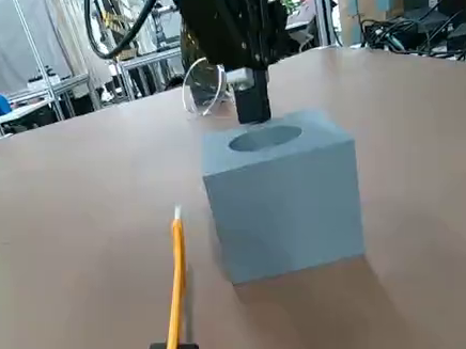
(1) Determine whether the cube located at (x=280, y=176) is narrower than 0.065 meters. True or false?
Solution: false
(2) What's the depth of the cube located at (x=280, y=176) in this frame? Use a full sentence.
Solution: The distance from the camera to the cube located at (x=280, y=176) is 0.240 meters.
